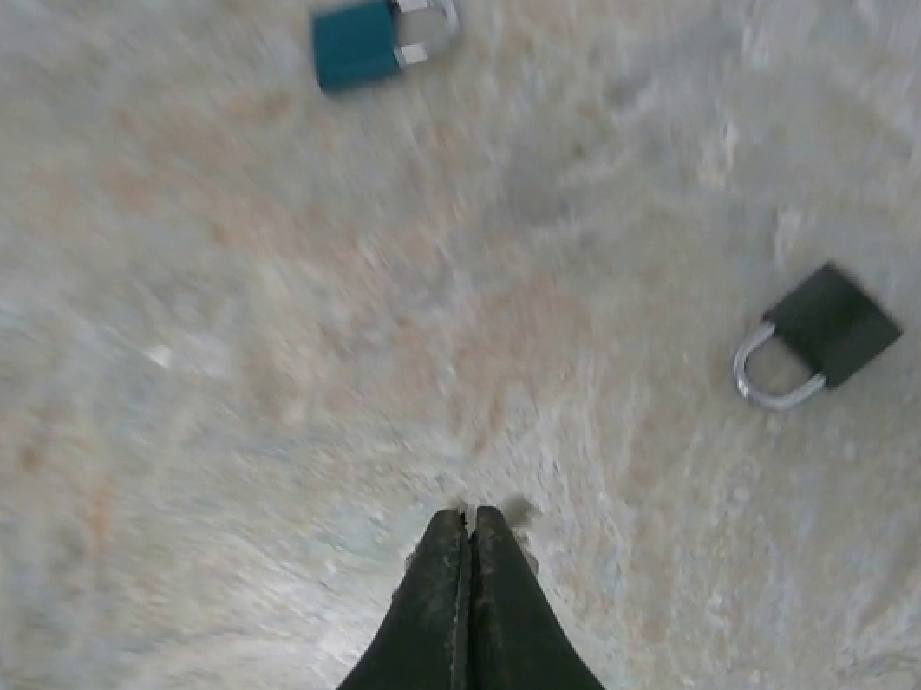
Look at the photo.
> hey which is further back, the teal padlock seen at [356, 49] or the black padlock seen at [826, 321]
teal padlock
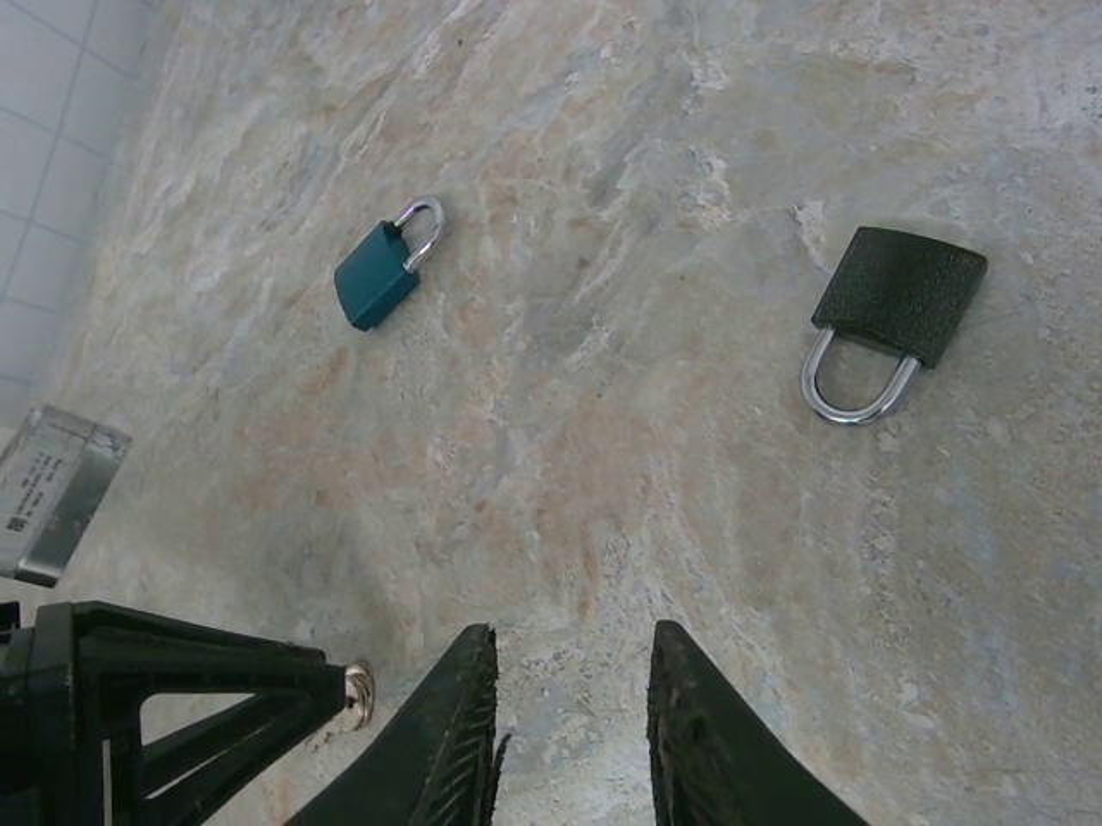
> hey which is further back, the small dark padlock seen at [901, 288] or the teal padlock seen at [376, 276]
teal padlock
